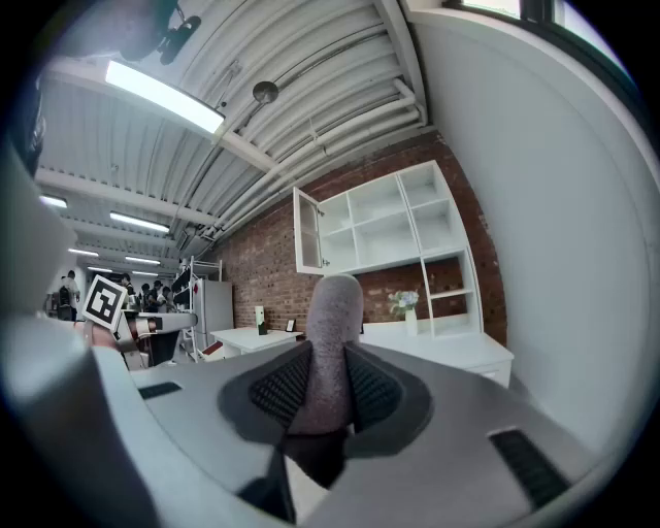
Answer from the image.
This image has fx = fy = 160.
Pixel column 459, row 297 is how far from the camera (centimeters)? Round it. 95cm or so.
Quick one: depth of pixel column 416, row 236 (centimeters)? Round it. Somewhere near 91cm.
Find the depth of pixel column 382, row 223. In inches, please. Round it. I'd say 44in.
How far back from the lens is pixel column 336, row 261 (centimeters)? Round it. It's about 140cm away.
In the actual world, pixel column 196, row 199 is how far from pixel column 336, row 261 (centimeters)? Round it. Around 282cm.
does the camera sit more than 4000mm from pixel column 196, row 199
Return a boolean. False
